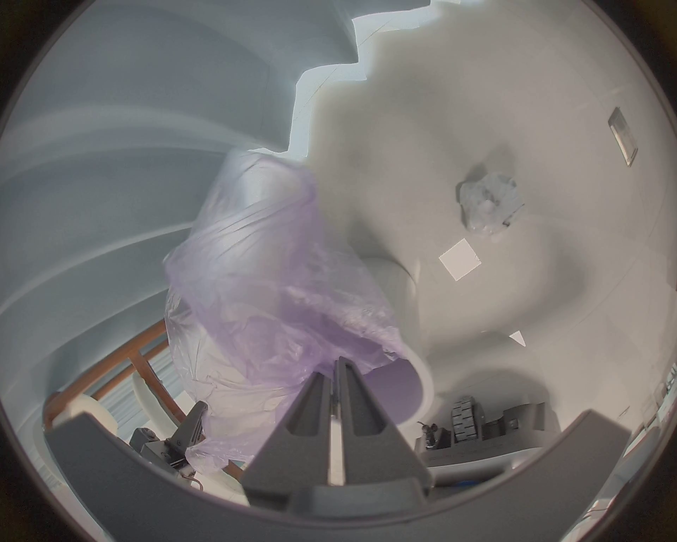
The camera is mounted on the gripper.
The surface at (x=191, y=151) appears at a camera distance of 23.8 centimetres.
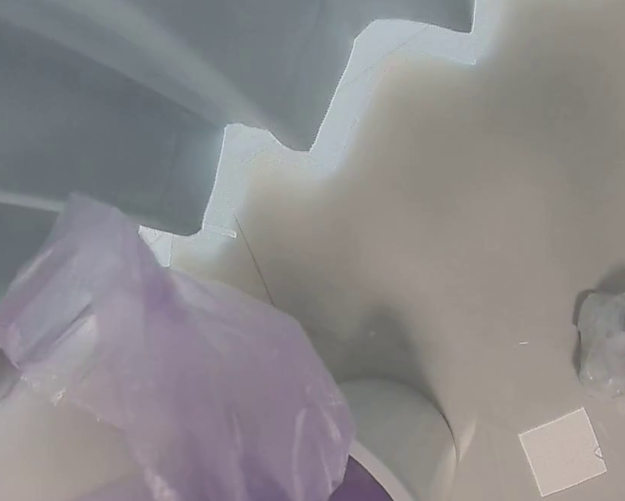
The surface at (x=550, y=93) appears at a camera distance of 37.4 centimetres.
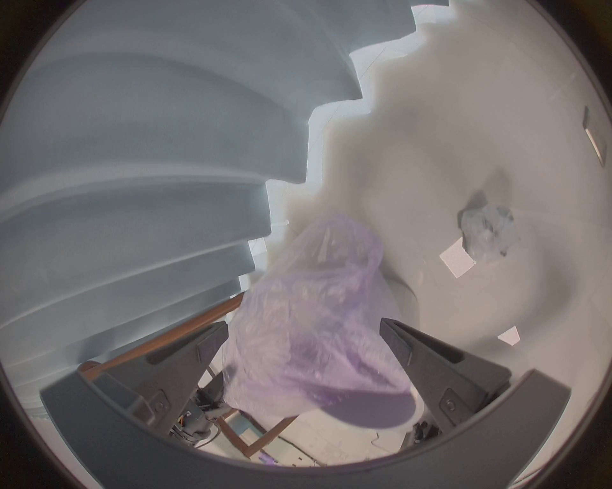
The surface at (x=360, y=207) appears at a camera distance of 33.7 centimetres.
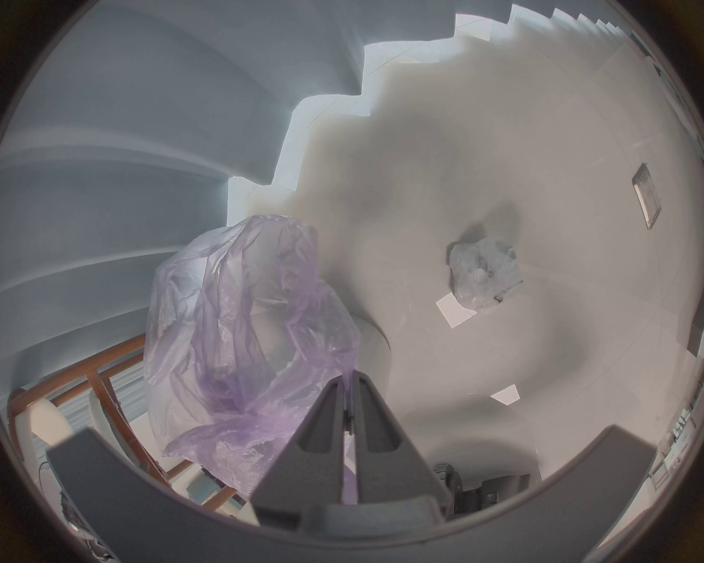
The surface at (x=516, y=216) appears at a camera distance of 21.7 centimetres.
